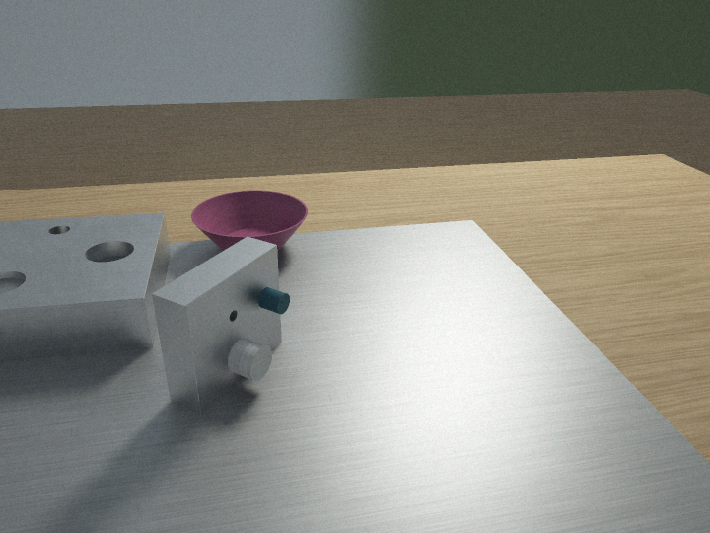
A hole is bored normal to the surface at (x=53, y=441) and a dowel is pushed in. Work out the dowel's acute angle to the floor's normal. 0 deg.
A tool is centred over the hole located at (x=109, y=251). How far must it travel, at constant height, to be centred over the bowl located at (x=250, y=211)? 139 mm.
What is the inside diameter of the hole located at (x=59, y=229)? 17 mm.
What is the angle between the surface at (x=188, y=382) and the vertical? 0 deg.
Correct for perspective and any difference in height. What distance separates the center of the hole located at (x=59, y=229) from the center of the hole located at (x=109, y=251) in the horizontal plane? 68 mm.
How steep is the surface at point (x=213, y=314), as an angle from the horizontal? 90 deg.
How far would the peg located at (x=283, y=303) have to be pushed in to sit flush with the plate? 16 mm.
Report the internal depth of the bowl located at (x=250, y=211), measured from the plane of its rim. 31 mm.
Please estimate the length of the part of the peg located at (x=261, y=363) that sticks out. 18 mm.
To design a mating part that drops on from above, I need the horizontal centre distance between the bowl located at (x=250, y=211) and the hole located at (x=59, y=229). 166 mm.
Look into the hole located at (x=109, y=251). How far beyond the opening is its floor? 14 mm.
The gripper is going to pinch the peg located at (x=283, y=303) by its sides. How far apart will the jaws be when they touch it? 15 mm.
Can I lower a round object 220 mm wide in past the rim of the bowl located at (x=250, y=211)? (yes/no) No.
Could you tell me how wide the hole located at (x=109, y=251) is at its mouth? 37 mm.
